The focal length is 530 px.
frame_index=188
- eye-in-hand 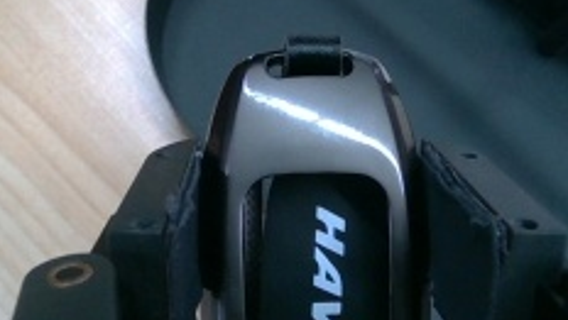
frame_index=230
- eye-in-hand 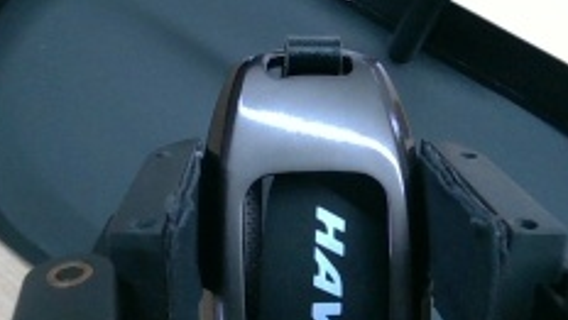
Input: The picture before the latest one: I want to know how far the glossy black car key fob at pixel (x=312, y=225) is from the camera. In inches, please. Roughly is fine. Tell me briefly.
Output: Maybe 3 in.
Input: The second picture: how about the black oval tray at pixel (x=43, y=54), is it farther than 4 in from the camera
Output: yes
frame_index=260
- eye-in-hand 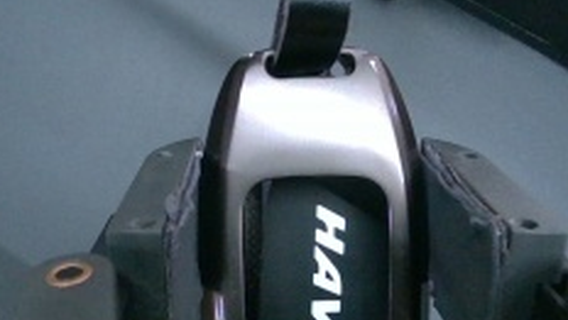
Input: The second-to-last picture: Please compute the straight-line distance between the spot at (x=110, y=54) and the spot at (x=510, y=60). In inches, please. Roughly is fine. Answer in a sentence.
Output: That's roughly 6 in.
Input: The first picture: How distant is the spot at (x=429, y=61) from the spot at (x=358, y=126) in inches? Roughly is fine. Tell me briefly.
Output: About 6 in apart.
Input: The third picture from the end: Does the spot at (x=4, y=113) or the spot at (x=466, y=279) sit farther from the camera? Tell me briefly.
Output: Probably the spot at (x=4, y=113).
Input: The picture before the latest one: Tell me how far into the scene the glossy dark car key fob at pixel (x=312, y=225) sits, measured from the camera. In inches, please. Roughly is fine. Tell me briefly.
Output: Approximately 3 in.
